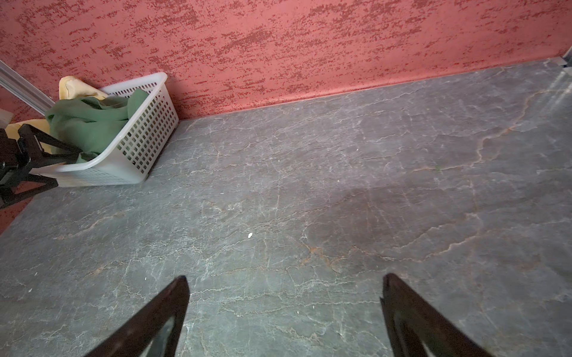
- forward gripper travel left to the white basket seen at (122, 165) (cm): 26.4
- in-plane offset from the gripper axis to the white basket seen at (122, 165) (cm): 29.1 to the left, 5.9 down
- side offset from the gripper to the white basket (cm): 29.1 to the left
